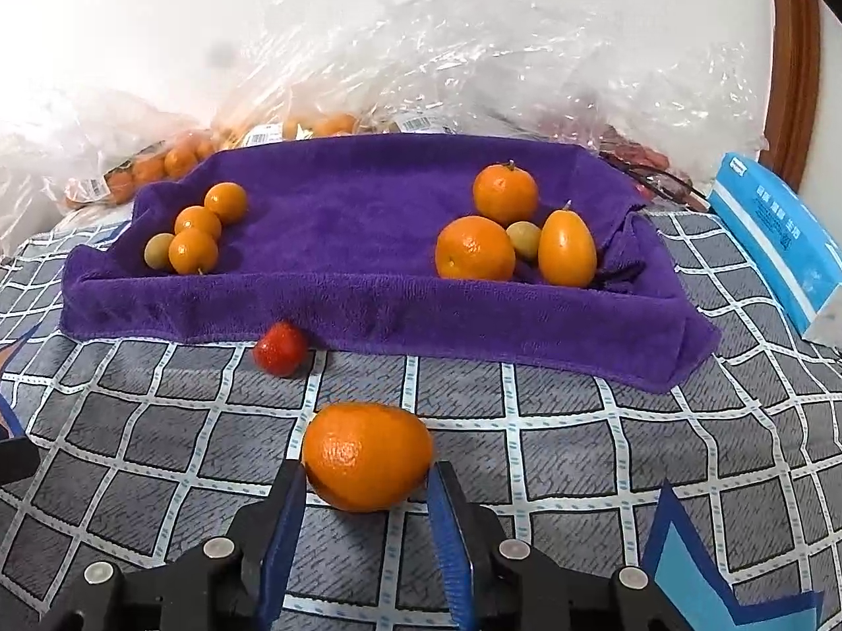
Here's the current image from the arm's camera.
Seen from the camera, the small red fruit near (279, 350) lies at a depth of 169 mm.
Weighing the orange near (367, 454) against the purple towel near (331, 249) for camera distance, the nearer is the orange.
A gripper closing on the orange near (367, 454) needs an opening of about 40 mm.
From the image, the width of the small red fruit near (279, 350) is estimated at 20 mm.
